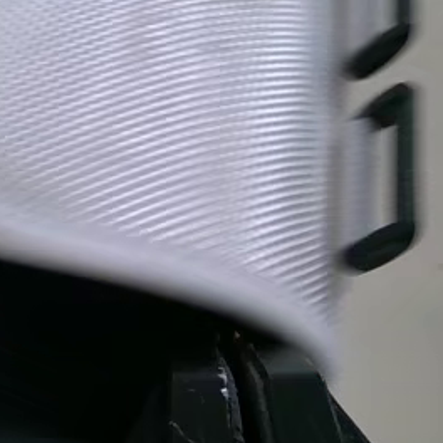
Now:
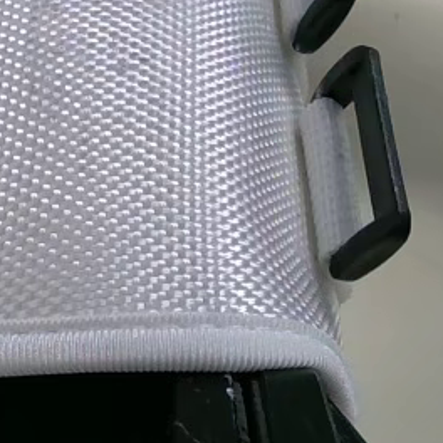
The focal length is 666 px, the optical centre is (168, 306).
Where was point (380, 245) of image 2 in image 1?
on the gripper
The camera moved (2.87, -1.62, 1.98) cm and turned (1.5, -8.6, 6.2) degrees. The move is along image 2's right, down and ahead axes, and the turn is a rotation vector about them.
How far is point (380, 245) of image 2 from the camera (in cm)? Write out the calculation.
In image 1: it moves with the camera, so can't triangulate
Depth ~ 9.2 cm
